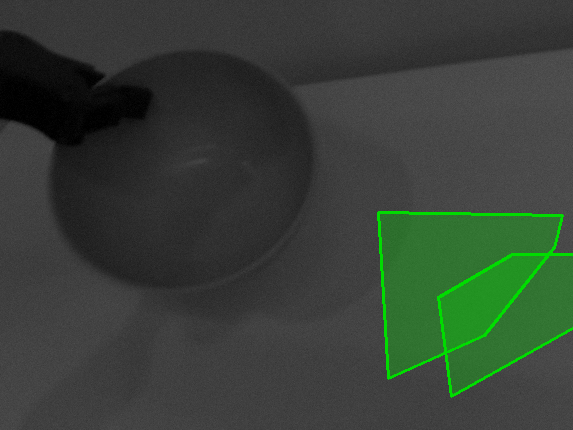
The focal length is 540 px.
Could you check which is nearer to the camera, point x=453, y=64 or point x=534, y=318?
point x=534, y=318

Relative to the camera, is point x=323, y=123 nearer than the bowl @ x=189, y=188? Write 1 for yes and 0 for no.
0

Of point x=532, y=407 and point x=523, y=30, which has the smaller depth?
point x=532, y=407

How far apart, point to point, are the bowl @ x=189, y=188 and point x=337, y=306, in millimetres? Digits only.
144

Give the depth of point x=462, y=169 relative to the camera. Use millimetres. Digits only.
392

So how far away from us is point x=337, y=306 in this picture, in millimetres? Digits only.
369

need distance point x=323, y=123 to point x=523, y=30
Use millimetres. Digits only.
175

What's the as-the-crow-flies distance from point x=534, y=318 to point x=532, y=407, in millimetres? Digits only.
49

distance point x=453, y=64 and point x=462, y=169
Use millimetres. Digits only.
115

